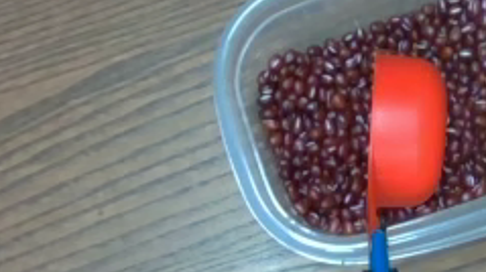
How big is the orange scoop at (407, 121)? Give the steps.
Real size ≈ 5.8 cm
Edge pixels: (404, 205), (411, 57)
Apparent size = √((411 - 404)² + (205 - 57)²) = 148 px
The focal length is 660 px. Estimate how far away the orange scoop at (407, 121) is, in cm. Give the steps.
Depth = focal length · real size / apparent size = 660 · 5.8 / 148 = 25.9 cm
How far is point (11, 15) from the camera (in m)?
0.346
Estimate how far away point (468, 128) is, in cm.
29.6
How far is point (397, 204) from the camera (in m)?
0.263
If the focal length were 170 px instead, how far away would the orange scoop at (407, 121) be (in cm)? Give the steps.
Depth = focal length · real size / apparent size = 170 · 5.8 / 148 = 6.7 cm
